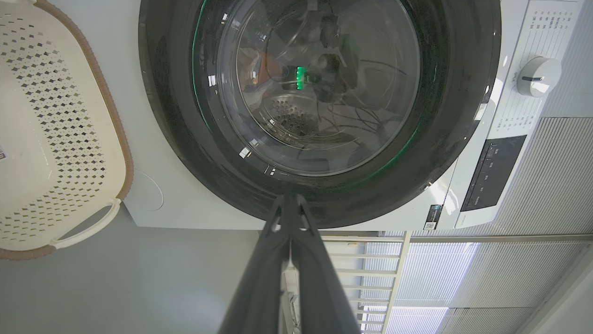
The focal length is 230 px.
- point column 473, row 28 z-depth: 231 millimeters
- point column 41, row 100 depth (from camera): 310 millimeters
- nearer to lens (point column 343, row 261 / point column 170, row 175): point column 170, row 175
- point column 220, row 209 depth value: 437 millimeters
